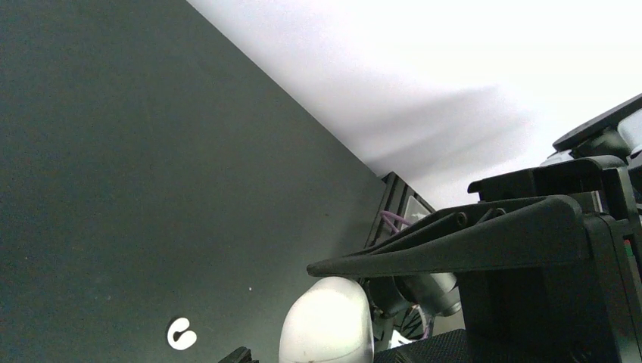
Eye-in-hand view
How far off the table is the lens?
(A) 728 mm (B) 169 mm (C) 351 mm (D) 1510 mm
(C)
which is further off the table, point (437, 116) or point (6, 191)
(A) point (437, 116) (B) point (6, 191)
(A)
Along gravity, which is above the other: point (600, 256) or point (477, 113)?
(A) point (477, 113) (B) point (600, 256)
(B)
